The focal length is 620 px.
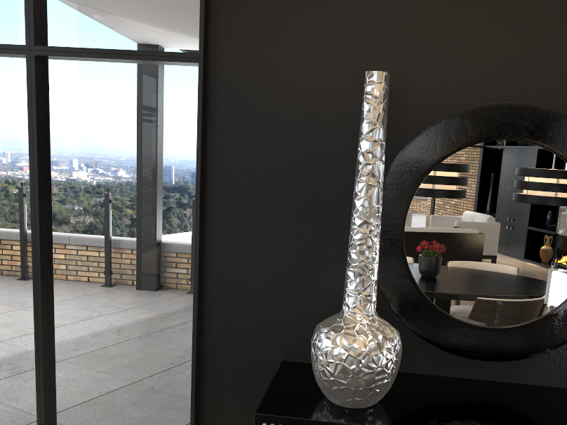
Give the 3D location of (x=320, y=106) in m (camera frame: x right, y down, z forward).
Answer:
(0.15, -0.43, 2.61)

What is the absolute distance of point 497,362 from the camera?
2574 mm

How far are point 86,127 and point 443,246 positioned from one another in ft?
5.28

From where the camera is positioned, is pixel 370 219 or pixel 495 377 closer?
pixel 370 219

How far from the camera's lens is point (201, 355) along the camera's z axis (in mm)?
2791

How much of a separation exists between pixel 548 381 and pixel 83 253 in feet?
6.97

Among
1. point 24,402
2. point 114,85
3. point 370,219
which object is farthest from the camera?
point 24,402

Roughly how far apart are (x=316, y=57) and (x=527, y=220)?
42.7 inches

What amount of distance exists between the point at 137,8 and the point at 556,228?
6.37 ft

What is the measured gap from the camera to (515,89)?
2477mm

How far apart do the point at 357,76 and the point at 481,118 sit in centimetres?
53

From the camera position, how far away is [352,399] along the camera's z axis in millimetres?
2181

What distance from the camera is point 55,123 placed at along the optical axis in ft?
9.16

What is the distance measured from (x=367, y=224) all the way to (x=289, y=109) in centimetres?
69

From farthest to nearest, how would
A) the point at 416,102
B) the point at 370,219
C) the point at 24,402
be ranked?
the point at 24,402, the point at 416,102, the point at 370,219

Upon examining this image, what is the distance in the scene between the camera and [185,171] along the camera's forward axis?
107 inches

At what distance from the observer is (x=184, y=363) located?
2.80 m

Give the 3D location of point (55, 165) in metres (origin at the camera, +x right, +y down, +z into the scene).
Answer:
(-1.00, -0.20, 2.81)

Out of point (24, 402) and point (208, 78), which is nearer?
point (208, 78)

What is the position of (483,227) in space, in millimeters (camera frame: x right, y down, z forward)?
(822, 61, 2523)

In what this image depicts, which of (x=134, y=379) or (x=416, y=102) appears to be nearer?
(x=416, y=102)

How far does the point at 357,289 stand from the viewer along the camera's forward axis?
7.28ft

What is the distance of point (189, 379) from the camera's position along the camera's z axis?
2.80 metres
